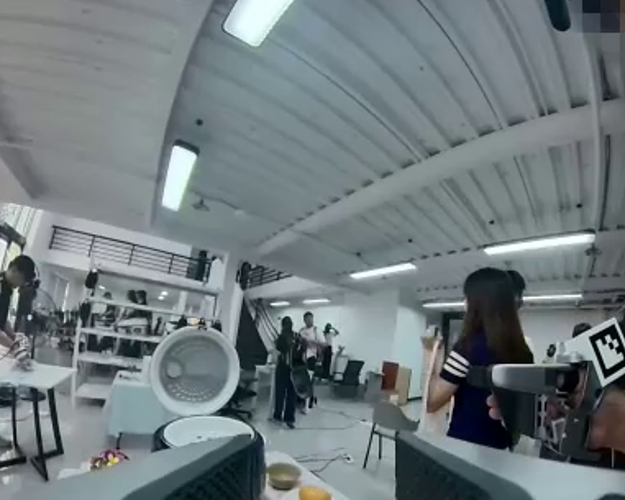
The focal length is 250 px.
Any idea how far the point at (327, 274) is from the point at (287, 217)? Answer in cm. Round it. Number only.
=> 188
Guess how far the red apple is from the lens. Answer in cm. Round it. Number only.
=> Red apple not visible.
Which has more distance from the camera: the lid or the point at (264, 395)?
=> point at (264, 395)
